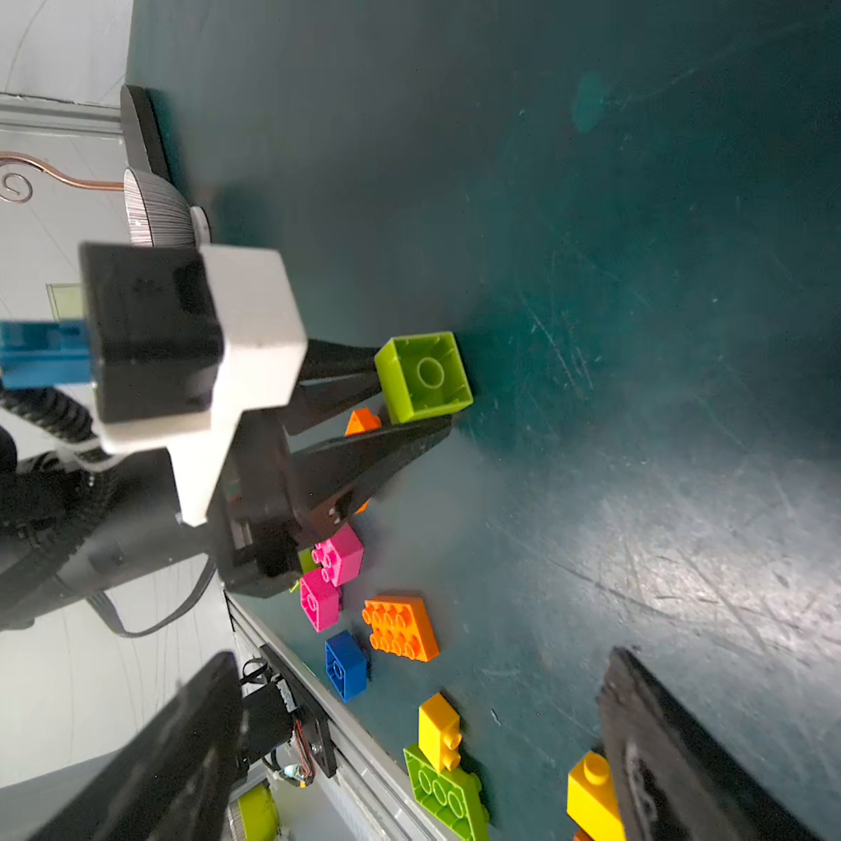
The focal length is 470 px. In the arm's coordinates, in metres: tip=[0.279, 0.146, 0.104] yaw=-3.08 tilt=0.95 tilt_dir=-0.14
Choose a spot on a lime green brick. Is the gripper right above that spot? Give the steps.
Lime green brick: pixel (420, 366)
Where the gripper would land: (664, 525)
Error right in the image ≈ -0.095 m
Error up in the image ≈ 0.035 m
Image right, in the arm's axes = (cos(yaw), sin(yaw)) = (cos(-3.08), sin(-3.08)) = (-0.998, -0.062)
Image up, in the arm's axes = (-sin(yaw), cos(yaw)) = (0.062, -0.998)
Move = error right × image right + error up × image up = -0.095 × (-0.998, -0.062) + 0.035 × (0.062, -0.998) = (0.097, -0.029) m
Target = tip + move = (0.279, 0.146) + (0.097, -0.029) = (0.376, 0.117) m
Distance to move = √(0.097² + (-0.029)²) = 0.101 m
Lined up (within 0.02 m)? 0.101 ≥ 0.02, so no
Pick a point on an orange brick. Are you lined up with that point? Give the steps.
Orange brick: pixel (396, 614)
Where the gripper would land: (664, 525)
Error right in the image ≈ -0.140 m
Error up in the image ≈ -0.120 m
Image right, in the arm's axes = (cos(yaw), sin(yaw)) = (cos(-3.08), sin(-3.08)) = (-0.998, -0.062)
Image up, in the arm's axes = (-sin(yaw), cos(yaw)) = (0.062, -0.998)
Move = error right × image right + error up × image up = -0.140 × (-0.998, -0.062) + (-0.120) × (0.062, -0.998) = (0.132, 0.128) m
Target = tip + move = (0.279, 0.146) + (0.132, 0.128) = (0.411, 0.274) m
Distance to move = √(0.132² + 0.128²) = 0.184 m
Lined up (within 0.02 m)? 0.184 ≥ 0.02, so no
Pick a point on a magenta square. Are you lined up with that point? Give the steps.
Magenta square: pixel (340, 558)
Where the gripper would land: (664, 525)
Error right in the image ≈ -0.197 m
Error up in the image ≈ -0.110 m
Image right, in the arm's axes = (cos(yaw), sin(yaw)) = (cos(-3.08), sin(-3.08)) = (-0.998, -0.062)
Image up, in the arm's axes = (-sin(yaw), cos(yaw)) = (0.062, -0.998)
Move = error right × image right + error up × image up = -0.197 × (-0.998, -0.062) + (-0.110) × (0.062, -0.998) = (0.190, 0.122) m
Target = tip + move = (0.279, 0.146) + (0.190, 0.122) = (0.469, 0.268) m
Distance to move = √(0.190² + 0.122²) = 0.226 m
Lined up (within 0.02 m)? 0.226 ≥ 0.02, so no
